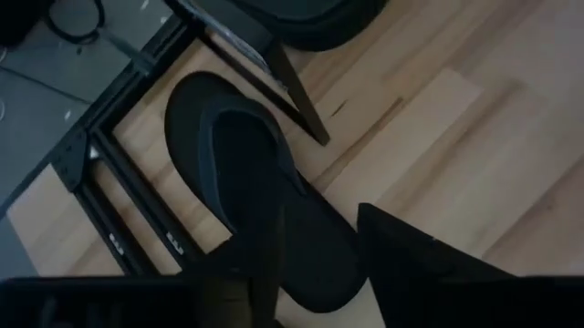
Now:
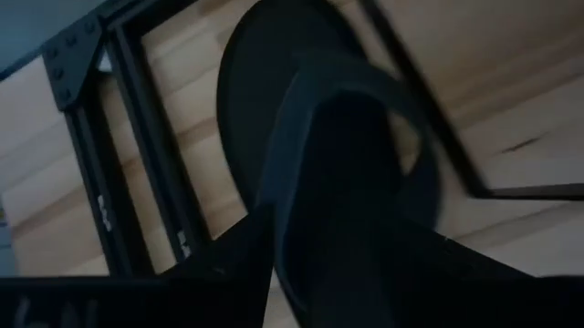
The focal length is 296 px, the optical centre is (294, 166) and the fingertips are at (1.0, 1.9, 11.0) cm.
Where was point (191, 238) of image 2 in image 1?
[175, 235]
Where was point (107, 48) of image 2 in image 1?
[92, 144]
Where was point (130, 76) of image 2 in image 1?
[112, 156]
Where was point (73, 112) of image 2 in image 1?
[80, 191]
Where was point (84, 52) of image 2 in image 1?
[78, 151]
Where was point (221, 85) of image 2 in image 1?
[168, 140]
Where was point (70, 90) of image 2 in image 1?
[74, 178]
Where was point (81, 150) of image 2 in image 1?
[92, 212]
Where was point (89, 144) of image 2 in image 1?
[96, 205]
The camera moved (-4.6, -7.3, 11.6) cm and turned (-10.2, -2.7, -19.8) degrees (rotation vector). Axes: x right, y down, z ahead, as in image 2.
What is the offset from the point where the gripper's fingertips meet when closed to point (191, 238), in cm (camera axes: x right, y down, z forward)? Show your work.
Same point in image 1: (175, 235)
Lens distortion: small
Corrected for the turn = (175, 235) rotated by (10.2, 2.7, 19.8) degrees = (185, 141)
Shift in y = 141 − 238 = -97 px
Pixels from centre = 141 − 166 = -25 px
Depth = (focal length × move down − pixels from centre × move ahead) ÷ shift = (296 × (-7.3) − (-25) × 11.6) ÷ (-97) = (-2160.8 − (-290)) ÷ (-97) = -1870.8 ÷ (-97) = 19.3 cm
Right of the camera = (x − centre x) × depth ÷ focal length = (191 − 294) × 19.3 ÷ 296 = -6.7 cm
Down from the camera = (y − centre y) × depth ÷ focal length = (238 − 166) × 19.3 ÷ 296 = 4.7 cm
From the fingertips = (right, down, depth) − fingertips = (-6.7, 4.7, 19.3) − (1.0, 1.9, 11.0) = (-7.7, 2.8, 8.3) cm
Between the fingers? no
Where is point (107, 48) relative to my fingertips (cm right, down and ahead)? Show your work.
Same point in image 1: (92, 144)
Lens distortion: small
Corrected for the turn = (92, 144) rotated by (10.2, 2.7, 19.8) degrees = (131, 25)
Shift in x = 131 − 107 = 24 px
Pixels from centre = 131 − 294 = -163 px
Depth = (focal length × move right − pixels from centre × move ahead) ÷ shift = (296 × (-4.6) − (-163) × 11.6) ÷ 24 = (-1361.6 − (-1890.8)) ÷ 24 = 529.2 ÷ 24 = 22.1 cm
Right of the camera ≈ -14.1 cm
Down from the camera ≈ -8.9 cm
From the fingertips = (right, down, depth) − fingertips = (-14.1, -8.9, 22.1) − (1.0, 1.9, 11.0) = (-15.1, -10.8, 11.1) cm
Between the fingers? no
